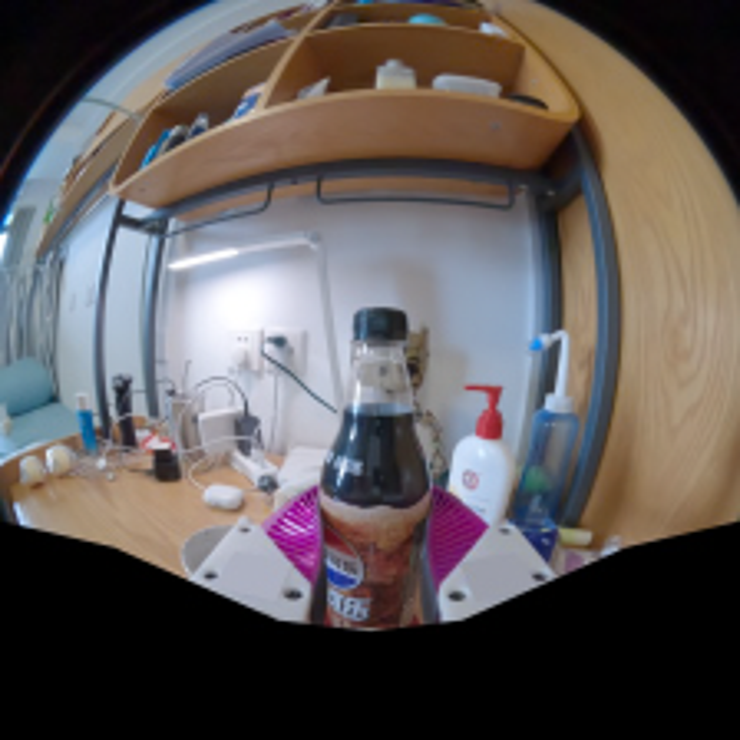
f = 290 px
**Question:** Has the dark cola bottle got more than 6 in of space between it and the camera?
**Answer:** No

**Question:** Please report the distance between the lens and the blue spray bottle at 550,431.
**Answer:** 12.3 in

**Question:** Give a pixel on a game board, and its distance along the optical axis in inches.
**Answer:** No game board in view

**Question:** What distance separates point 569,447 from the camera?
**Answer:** 12.3 in

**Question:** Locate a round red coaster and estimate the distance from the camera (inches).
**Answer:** Not found

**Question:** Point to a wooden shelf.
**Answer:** 348,127

